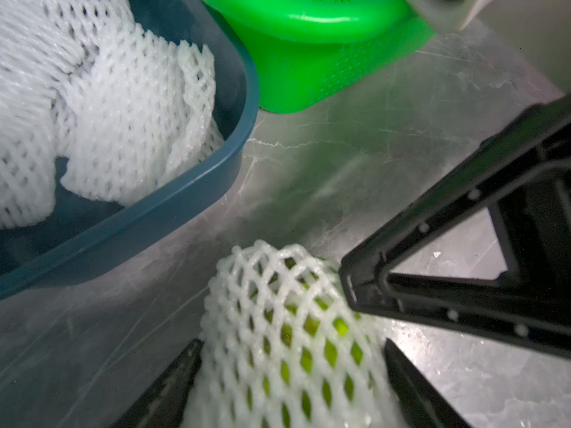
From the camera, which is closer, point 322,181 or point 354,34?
point 354,34

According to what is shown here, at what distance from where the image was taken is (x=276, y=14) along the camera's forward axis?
0.305ft

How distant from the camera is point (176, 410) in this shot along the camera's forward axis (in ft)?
0.262

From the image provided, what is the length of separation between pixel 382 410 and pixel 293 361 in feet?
0.104

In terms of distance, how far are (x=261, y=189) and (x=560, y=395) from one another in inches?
9.82

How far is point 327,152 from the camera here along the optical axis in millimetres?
189

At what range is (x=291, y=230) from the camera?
167 millimetres

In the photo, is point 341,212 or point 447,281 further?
point 341,212

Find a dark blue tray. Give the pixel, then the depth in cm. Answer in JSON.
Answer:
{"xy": [201, 177], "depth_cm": 10.1}

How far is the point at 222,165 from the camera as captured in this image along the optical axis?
0.104 m

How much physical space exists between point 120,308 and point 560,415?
0.292m

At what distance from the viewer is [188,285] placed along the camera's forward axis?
0.148 meters

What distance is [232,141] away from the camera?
4.16 inches

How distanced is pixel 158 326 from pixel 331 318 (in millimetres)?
108

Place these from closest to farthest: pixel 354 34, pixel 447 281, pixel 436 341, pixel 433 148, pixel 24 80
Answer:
pixel 447 281, pixel 354 34, pixel 24 80, pixel 436 341, pixel 433 148

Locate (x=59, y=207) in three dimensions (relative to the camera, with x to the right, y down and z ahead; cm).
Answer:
(-13.3, -0.4, 14.7)

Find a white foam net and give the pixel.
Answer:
(279, 297)

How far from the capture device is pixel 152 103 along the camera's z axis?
5.79 inches

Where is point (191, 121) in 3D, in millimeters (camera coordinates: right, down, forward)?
(-48, -44, 125)
